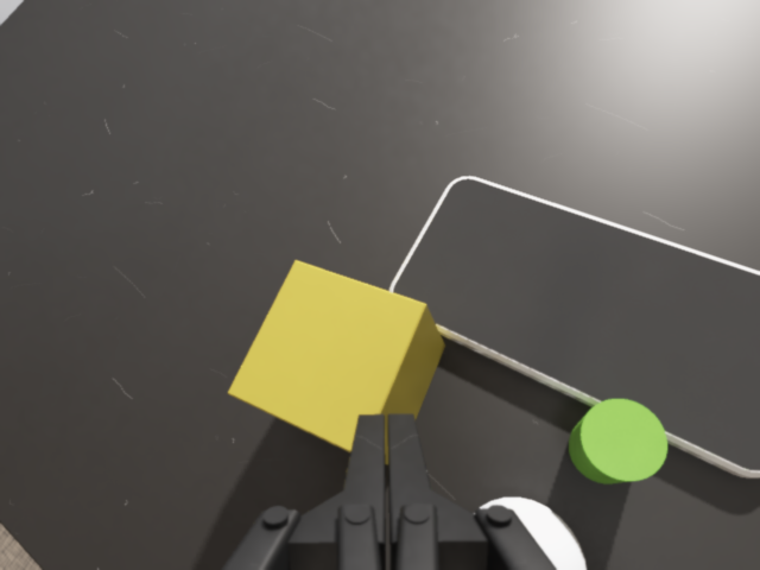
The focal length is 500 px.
gripper advance to level with the cylinder	14 millimeters
measured fingertip distance to the phone	107 millimeters
the cylinder lateral side relative to the gripper	right
the cube fingertip range	40 millimeters
